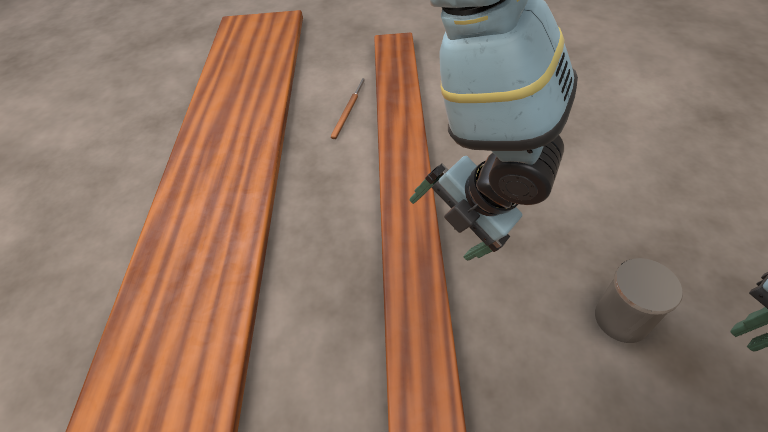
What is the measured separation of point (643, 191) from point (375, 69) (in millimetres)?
835

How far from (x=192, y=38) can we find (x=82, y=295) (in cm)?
106.5

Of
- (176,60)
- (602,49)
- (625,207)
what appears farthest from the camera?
(176,60)

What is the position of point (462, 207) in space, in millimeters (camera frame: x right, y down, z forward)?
(100, -11, 579)

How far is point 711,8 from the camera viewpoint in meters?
1.56

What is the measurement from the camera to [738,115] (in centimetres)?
121.9

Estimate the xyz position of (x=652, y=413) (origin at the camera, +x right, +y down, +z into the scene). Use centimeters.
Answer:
(45.9, 33.8, 77.5)

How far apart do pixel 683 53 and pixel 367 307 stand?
50.36 inches

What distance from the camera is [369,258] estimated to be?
1.01 metres

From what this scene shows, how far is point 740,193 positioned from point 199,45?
1700 mm

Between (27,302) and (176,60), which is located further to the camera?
(176,60)

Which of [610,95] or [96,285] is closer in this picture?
[96,285]

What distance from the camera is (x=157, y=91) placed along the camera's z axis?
1473 millimetres

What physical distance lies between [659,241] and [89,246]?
1.31 meters

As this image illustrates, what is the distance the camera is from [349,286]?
0.97 metres

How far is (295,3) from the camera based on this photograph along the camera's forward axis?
178.5 cm

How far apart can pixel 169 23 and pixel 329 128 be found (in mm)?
950

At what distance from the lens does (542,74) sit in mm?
375

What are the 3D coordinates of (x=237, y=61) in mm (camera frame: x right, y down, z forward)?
(-481, -507, 1488)

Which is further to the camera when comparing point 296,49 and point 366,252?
point 296,49

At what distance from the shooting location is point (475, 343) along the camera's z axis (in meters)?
0.87

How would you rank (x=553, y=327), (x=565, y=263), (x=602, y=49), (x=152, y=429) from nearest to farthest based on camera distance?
(x=152, y=429) < (x=553, y=327) < (x=565, y=263) < (x=602, y=49)

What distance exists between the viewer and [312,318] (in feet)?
3.05
